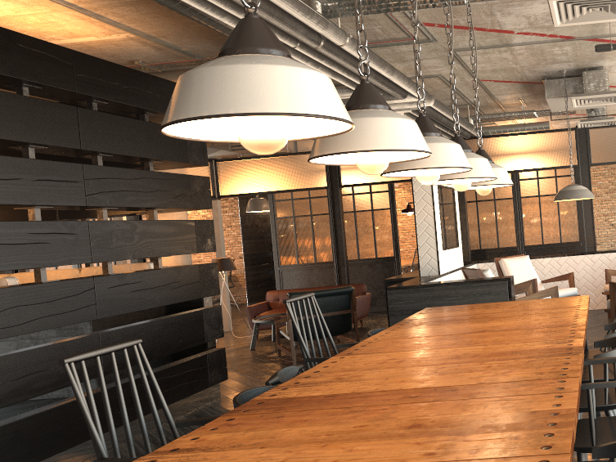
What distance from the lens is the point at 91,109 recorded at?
560 cm

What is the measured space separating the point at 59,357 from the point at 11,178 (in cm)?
114

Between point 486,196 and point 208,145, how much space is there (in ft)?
15.9

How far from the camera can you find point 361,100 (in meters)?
2.07

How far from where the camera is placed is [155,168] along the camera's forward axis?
22.4 feet

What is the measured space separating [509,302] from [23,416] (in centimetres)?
295

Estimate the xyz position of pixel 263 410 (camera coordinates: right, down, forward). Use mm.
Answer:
(-131, 581, 2409)

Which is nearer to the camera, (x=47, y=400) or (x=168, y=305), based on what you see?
(x=47, y=400)

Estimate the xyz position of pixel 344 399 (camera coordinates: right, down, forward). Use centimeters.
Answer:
(12, 56, 237)

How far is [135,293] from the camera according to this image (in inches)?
229

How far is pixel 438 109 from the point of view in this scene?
7.83 metres

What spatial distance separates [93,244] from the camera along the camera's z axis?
5.49 m

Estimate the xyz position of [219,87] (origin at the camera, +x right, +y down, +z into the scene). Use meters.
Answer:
(-0.15, -0.26, 1.37)

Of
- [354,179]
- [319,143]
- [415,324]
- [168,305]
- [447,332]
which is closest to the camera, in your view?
[319,143]

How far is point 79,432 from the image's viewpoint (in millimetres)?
5224

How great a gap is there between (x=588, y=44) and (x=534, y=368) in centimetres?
513

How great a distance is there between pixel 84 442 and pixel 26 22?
3.09m

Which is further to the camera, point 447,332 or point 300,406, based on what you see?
point 447,332

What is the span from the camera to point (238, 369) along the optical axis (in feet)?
26.8

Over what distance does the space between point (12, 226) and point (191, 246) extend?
175 cm

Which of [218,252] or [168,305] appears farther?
[218,252]

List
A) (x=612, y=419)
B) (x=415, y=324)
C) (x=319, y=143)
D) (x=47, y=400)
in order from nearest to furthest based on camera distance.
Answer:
(x=319, y=143) → (x=612, y=419) → (x=415, y=324) → (x=47, y=400)

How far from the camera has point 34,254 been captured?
5042mm
